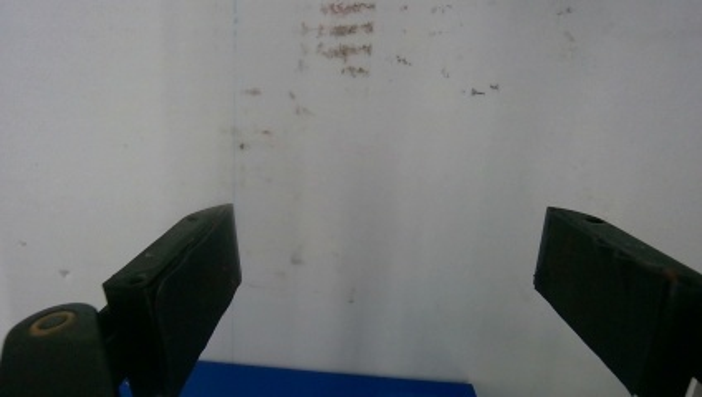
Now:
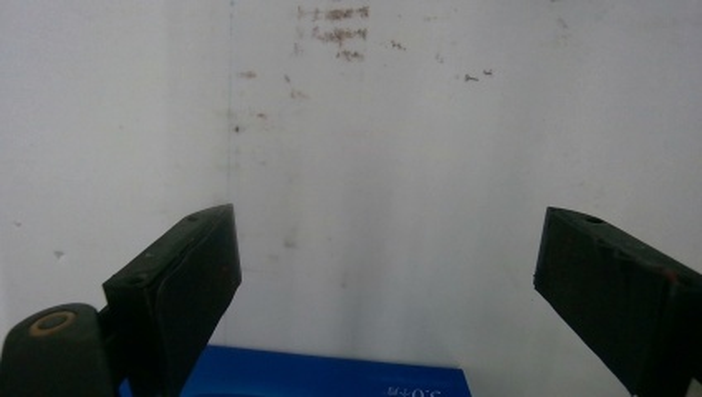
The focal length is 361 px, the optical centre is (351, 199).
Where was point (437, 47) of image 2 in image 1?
[443, 62]
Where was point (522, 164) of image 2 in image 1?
[529, 178]
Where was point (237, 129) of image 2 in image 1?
[242, 146]
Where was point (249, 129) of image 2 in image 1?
[254, 146]
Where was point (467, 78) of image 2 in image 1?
[474, 93]
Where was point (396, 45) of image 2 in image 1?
[401, 60]
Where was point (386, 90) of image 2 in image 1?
[392, 105]
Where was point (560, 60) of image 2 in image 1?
[567, 73]
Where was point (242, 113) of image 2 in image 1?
[247, 130]
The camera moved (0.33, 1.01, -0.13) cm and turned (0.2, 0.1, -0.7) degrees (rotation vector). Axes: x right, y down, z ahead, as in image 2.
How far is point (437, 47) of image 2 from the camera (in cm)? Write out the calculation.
Same point in image 1: (443, 62)
Lens distortion: small
With the camera's turn undone = (443, 62) rotated by (-0.2, -0.1, 0.7) degrees = (444, 65)
Shift in y = 65 - 47 = 18 px
Pixels from centre = 65 - 199 = -134 px
Depth = (focal length * move down - pixels from centre * move ahead) / shift = (361 * 1.01 - (-134) * (-0.13)) / 18 = (364.61 - 17.42) / 18 = 347.19 / 18 = 19.3 cm
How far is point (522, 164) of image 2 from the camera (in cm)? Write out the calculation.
Same point in image 1: (529, 178)
Lens distortion: small
With the camera's turn undone = (529, 178) rotated by (-0.2, -0.1, 0.7) degrees = (528, 181)
Shift in y = 181 - 164 = 17 px
Pixels from centre = 181 - 199 = -18 px
Depth = (focal length * move down - pixels from centre * move ahead) / shift = (361 * 1.01 - (-18) * (-0.13)) / 17 = (364.61 - 2.34) / 17 = 362.27 / 17 = 21.3 cm
